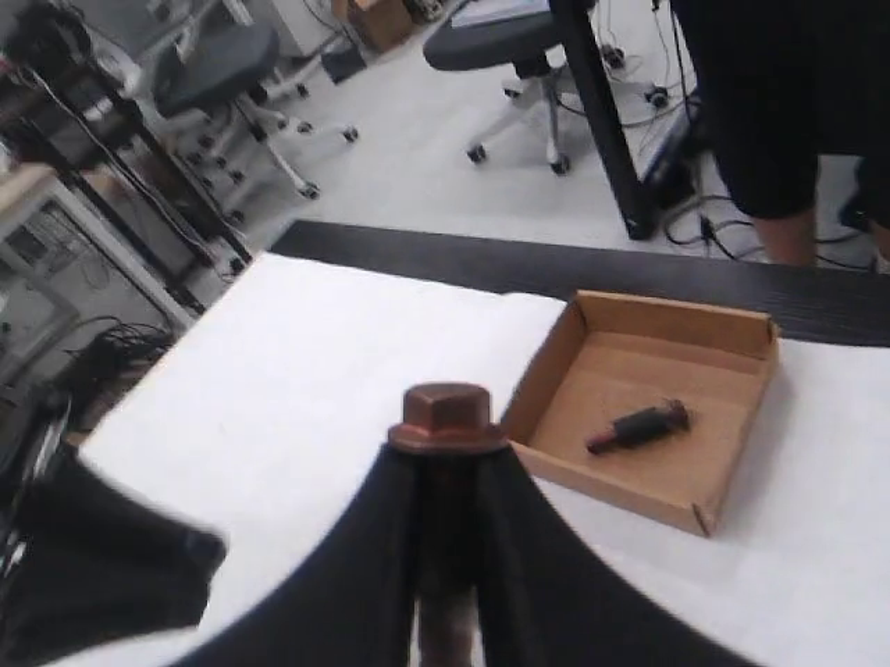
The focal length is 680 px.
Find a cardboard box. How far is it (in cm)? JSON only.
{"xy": [616, 355], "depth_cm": 55.6}
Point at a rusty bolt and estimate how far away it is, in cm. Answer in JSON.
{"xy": [447, 416], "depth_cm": 10.9}
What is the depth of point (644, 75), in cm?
217.5
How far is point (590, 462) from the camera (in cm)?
49.9
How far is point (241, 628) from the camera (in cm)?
6.5
